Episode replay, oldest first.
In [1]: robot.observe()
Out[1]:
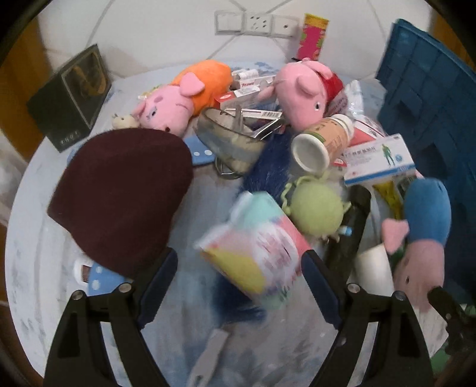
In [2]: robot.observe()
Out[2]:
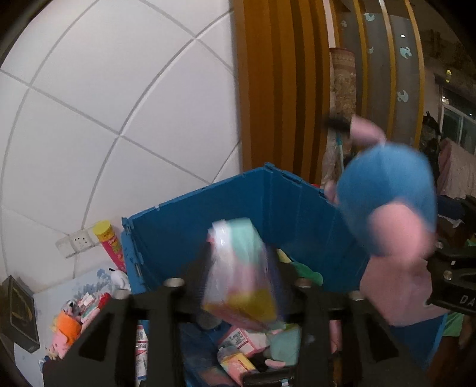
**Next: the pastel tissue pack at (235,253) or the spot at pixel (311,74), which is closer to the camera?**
the pastel tissue pack at (235,253)

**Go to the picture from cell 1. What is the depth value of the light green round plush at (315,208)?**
roughly 17.8 cm

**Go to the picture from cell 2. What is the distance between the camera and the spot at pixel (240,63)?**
roughly 50.3 cm

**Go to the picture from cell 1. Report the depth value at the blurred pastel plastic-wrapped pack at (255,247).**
roughly 12.4 cm

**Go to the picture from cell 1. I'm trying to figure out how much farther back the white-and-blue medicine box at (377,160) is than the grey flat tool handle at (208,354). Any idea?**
roughly 7.0 cm

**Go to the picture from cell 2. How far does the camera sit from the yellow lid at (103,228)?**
roughly 45.5 cm

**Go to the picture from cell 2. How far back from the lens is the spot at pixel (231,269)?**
roughly 9.4 cm

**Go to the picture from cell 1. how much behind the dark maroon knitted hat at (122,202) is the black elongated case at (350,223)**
roughly 3.9 cm

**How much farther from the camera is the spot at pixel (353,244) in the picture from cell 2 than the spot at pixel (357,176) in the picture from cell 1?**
9.9 cm

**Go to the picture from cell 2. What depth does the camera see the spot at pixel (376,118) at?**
roughly 87.6 cm

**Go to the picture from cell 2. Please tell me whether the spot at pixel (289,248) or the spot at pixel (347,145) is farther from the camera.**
the spot at pixel (347,145)

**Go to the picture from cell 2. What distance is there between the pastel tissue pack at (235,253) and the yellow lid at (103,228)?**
roughly 55.2 cm

